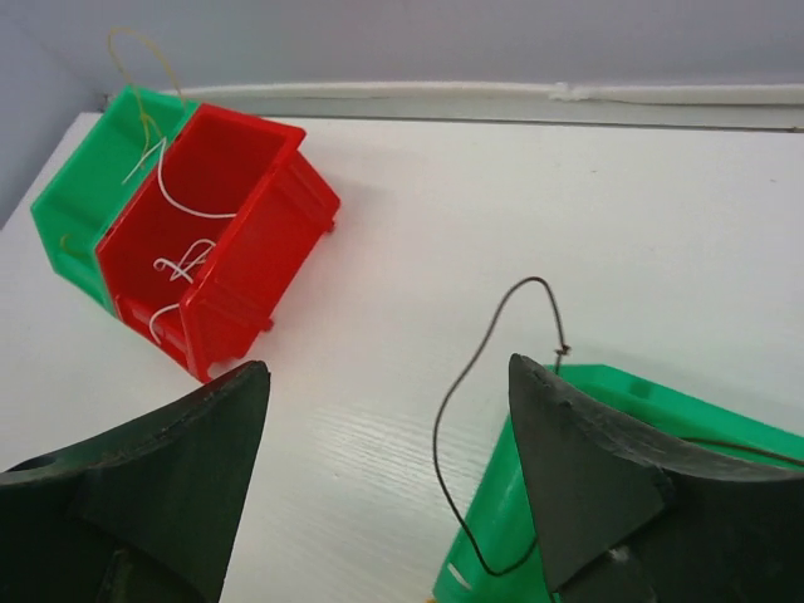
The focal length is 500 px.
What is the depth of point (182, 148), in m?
0.378
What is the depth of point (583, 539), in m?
0.088
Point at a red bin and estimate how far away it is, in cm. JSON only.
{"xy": [258, 207], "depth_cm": 32.0}
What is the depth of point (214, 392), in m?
0.112
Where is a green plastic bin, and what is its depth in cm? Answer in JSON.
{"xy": [84, 197], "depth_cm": 44.6}
